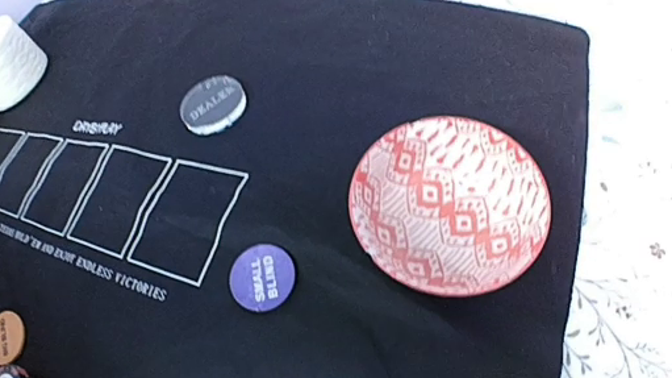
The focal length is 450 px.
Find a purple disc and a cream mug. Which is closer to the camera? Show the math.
Purple disc: at (263, 268), depth ≈ 30.6 cm
Cream mug: at (3, 63), depth ≈ 40.2 cm
Compare the depths: 30.6 < 40.2
Closer: purple disc
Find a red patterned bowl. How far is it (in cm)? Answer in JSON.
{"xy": [450, 204], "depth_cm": 29.5}
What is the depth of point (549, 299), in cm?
26.8
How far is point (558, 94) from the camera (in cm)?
32.8
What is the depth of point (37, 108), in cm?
43.7
